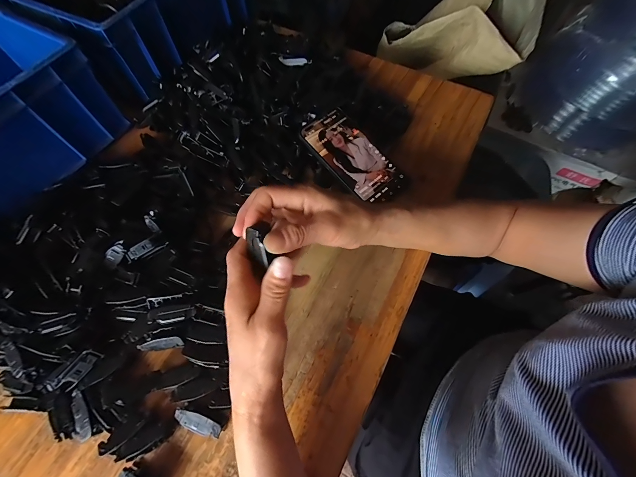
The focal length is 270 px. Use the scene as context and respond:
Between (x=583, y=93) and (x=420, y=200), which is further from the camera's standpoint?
(x=583, y=93)

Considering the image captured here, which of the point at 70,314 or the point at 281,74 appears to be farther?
the point at 281,74

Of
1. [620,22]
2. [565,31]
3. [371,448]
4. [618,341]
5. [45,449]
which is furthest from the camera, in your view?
[565,31]

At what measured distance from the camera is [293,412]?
27.2 centimetres

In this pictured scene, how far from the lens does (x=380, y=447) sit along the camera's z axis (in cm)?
38.0

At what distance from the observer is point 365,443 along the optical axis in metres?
0.396

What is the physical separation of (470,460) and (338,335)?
18.6 centimetres

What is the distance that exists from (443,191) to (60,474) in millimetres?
526

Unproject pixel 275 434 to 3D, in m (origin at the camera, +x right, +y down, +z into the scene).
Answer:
(-0.032, 0.148, 0.203)

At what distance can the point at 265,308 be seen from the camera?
0.196 metres

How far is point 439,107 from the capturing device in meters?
0.449

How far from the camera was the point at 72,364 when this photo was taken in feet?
0.889

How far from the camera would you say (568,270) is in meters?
0.260

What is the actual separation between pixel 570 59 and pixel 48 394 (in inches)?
42.29

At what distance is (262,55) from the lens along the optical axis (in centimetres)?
40.8

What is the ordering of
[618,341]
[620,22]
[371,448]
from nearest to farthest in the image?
1. [618,341]
2. [371,448]
3. [620,22]

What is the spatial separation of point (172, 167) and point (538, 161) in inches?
35.61

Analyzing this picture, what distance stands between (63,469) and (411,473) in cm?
38.7

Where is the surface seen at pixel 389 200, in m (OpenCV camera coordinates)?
(0.097, -0.052, 0.364)

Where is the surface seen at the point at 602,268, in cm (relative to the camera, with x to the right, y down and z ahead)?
(23.7, 2.5, 22.5)

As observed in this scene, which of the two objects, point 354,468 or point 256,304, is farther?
point 354,468

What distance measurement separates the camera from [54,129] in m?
0.352

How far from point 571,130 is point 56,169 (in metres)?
1.117
